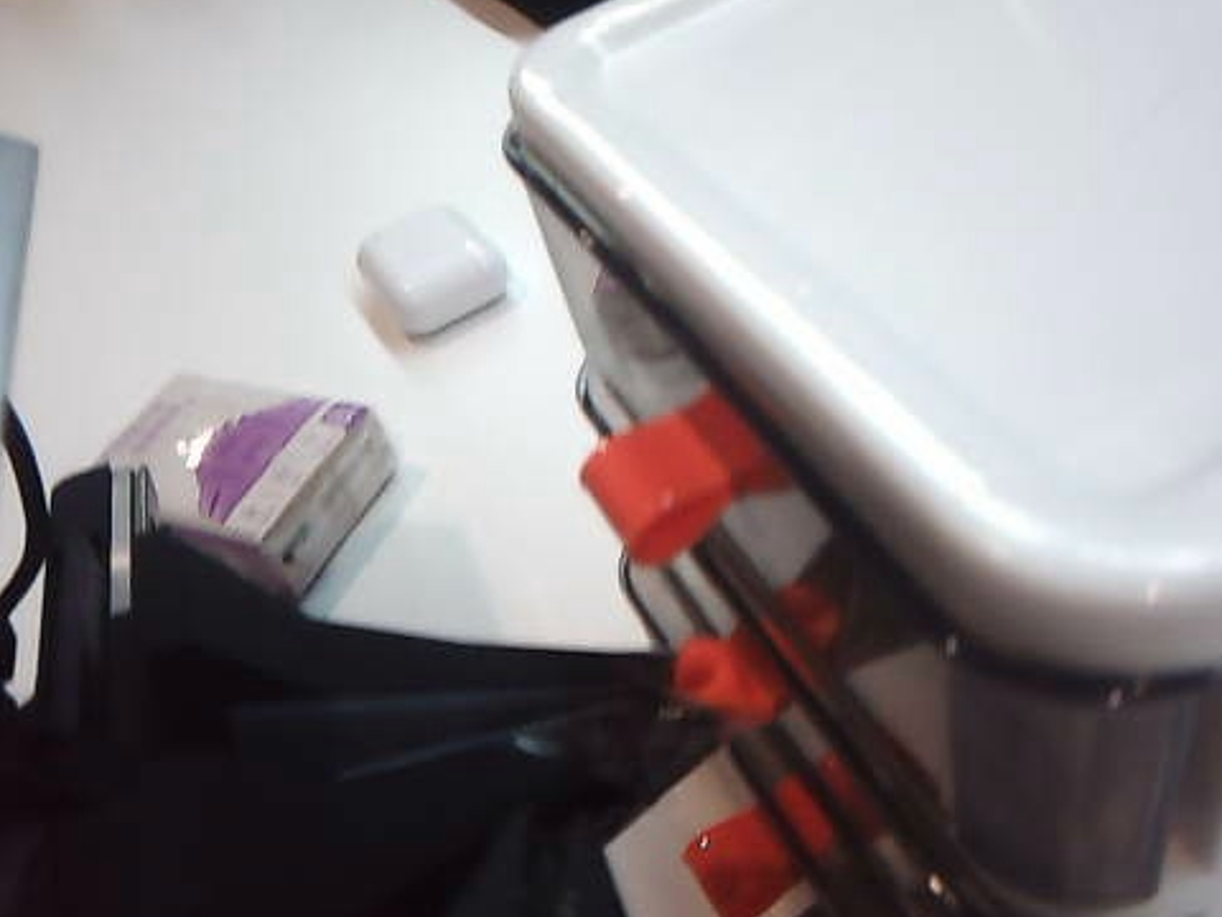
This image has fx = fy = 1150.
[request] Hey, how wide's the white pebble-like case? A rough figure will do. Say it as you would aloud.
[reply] four centimetres
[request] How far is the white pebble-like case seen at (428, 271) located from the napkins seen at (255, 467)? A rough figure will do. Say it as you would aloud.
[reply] ten centimetres
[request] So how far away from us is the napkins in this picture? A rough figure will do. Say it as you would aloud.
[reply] thirty-two centimetres
